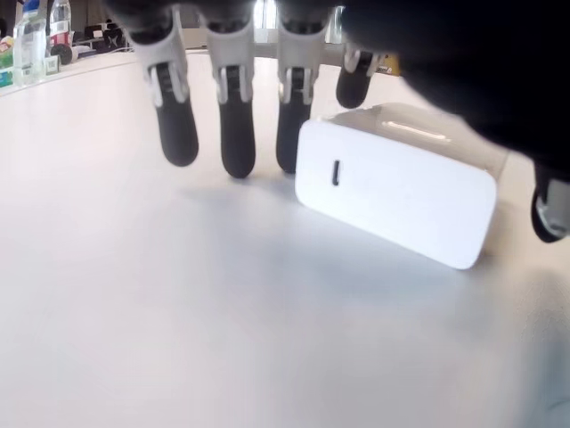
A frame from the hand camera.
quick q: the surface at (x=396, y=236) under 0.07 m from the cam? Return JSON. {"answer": false}
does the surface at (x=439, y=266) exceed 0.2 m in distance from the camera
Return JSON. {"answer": false}
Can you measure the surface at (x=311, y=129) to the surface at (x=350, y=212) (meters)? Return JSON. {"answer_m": 0.031}
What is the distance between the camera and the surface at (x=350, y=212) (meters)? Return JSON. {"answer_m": 0.125}
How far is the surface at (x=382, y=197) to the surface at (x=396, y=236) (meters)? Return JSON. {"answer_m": 0.015}
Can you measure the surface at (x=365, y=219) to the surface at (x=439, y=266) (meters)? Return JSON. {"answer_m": 0.030}
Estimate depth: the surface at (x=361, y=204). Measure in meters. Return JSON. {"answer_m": 0.120}
